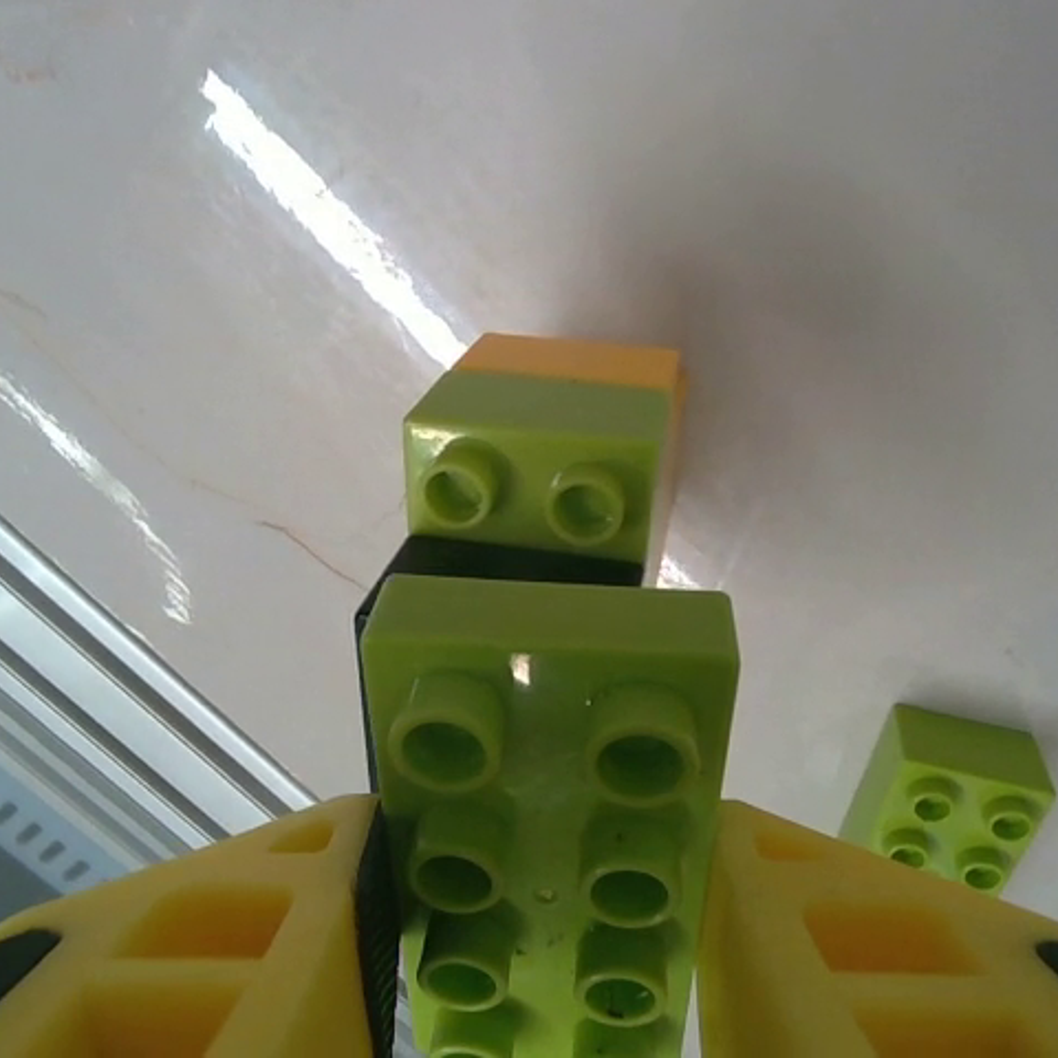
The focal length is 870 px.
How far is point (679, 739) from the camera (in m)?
0.070
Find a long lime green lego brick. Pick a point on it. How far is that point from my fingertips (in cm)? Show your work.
Where the fingertips would meet: at (543, 838), depth ≈ 9.4 cm
Long lime green lego brick: at (552, 717), depth ≈ 7.5 cm
Forward = object depth - fingertip depth = 7.5 - 9.4 = -1.9 cm
Right of the fingertips ≈ 0.0 cm
Down from the fingertips ≈ -1.7 cm
Straight-line distance = √(forward² + right² + down²) = √((-1.9)² + 0.0² + (-1.7)²) = 2.5 cm
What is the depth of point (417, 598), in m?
0.078
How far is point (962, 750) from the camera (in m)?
0.189
